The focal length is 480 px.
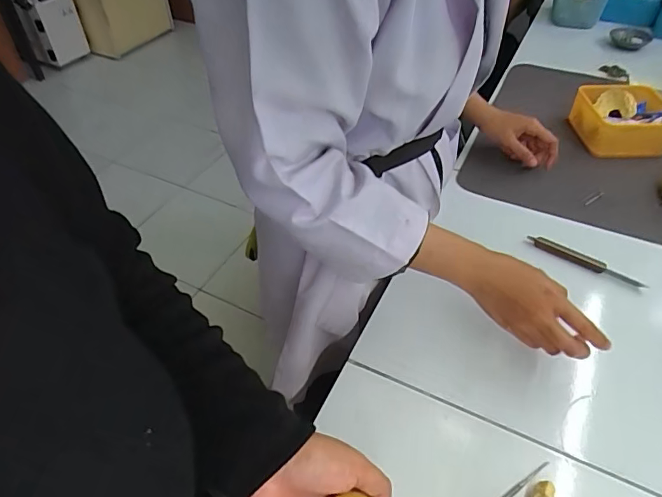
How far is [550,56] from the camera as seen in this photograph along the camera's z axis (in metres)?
1.138

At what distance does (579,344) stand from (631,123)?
1.614ft

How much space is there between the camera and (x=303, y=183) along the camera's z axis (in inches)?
16.49

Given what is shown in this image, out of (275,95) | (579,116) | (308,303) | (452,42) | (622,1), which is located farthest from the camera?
(622,1)

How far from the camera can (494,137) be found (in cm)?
78.2

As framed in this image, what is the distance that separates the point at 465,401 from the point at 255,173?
33.6cm

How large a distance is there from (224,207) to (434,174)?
4.333 ft

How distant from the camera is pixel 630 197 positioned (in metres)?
0.722

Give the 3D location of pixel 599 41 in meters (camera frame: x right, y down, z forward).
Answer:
(0.624, -0.481, 1.117)

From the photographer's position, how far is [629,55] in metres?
1.101

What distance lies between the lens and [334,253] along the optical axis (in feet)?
1.560

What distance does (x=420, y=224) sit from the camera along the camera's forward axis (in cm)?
48.2

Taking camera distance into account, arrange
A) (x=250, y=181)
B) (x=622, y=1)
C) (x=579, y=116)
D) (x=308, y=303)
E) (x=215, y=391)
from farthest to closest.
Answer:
(x=622, y=1), (x=579, y=116), (x=308, y=303), (x=250, y=181), (x=215, y=391)

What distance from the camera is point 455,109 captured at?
49.9 centimetres

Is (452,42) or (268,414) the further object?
(452,42)

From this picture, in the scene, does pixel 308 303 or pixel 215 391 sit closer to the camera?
pixel 215 391

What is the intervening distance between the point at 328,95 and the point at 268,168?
7.7 cm

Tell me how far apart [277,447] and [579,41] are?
3.876 feet

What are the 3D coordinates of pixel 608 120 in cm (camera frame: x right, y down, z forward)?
(46.6, -21.5, 80.9)

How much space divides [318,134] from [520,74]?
2.773 ft

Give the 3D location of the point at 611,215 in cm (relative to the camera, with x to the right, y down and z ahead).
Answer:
(40.9, -4.9, 70.6)

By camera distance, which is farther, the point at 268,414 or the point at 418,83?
the point at 418,83

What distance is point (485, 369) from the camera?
1.765 ft
